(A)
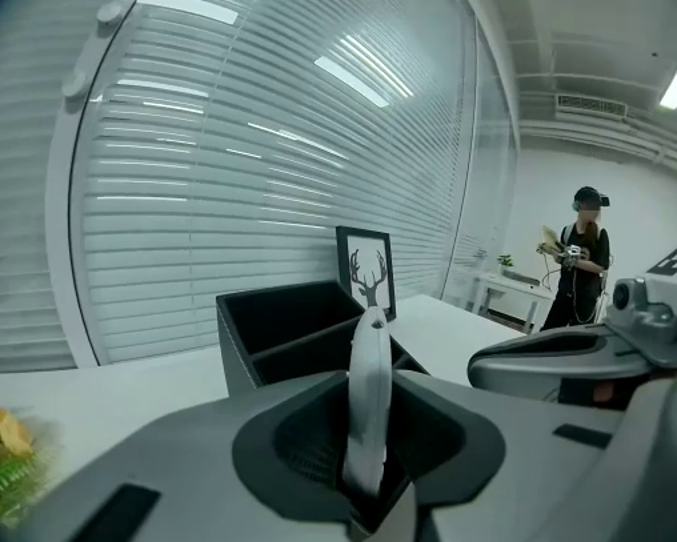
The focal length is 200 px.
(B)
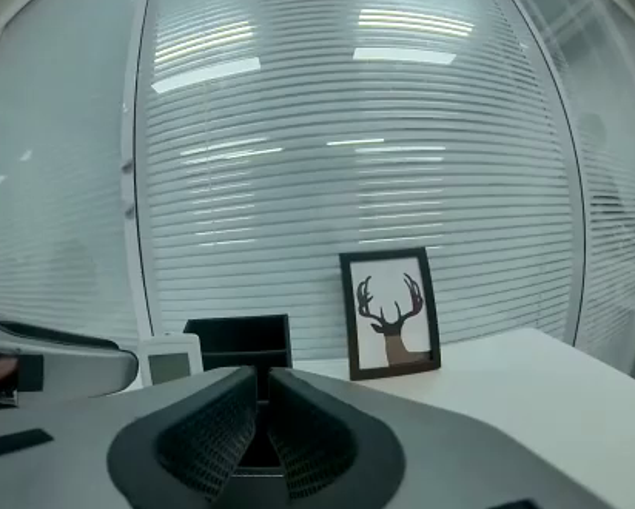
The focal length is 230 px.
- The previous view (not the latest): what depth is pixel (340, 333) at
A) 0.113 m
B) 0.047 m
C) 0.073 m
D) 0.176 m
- D
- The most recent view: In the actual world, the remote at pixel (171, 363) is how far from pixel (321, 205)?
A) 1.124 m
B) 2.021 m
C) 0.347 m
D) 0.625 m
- C
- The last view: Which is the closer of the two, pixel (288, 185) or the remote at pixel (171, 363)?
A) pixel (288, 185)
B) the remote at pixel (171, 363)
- B
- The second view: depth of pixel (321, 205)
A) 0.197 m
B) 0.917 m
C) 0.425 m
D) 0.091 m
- C
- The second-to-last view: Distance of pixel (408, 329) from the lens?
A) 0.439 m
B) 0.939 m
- A
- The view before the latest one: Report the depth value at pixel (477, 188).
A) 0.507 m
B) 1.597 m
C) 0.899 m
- C
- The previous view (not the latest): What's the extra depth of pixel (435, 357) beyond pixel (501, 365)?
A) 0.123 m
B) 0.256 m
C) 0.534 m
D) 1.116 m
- B
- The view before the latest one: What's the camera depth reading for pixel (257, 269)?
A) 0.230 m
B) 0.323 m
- B
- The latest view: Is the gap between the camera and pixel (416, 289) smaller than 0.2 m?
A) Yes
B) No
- B
